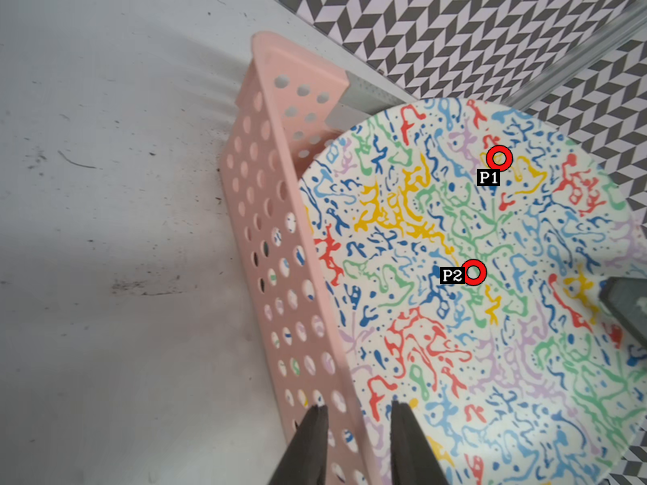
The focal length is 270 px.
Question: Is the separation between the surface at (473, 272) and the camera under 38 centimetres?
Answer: Yes.

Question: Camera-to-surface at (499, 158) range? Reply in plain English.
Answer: From the lens, the surface at (499, 158) is about 20.8 centimetres away.

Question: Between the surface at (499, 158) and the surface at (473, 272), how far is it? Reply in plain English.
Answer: A string stretched from the surface at (473, 272) to the surface at (499, 158) would measure 8.4 centimetres.

